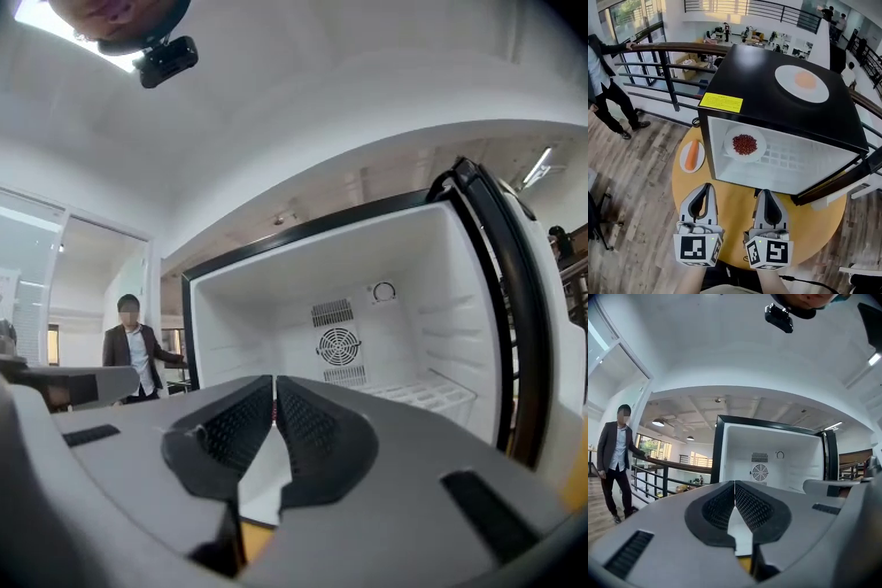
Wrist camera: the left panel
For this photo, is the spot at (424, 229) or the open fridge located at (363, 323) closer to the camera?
The spot at (424, 229).
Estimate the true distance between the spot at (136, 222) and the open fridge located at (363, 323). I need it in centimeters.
Approximately 227.6 cm.
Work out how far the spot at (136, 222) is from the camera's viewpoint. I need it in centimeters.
Approximately 136.5 cm.
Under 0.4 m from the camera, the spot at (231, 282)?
Yes.
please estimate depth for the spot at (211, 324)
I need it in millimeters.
Approximately 258 mm.
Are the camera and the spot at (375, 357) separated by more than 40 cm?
No.
